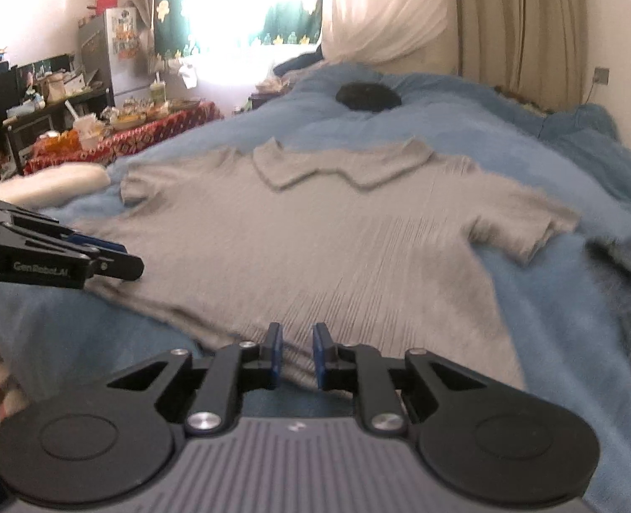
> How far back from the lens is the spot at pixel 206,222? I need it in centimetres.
28.8
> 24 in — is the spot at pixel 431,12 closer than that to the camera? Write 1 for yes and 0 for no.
0
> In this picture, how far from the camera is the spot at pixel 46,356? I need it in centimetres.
14.9
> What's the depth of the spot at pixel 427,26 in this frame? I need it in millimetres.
1305
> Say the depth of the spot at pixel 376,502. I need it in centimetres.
3.7
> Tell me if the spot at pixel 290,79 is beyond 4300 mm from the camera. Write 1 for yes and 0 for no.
0
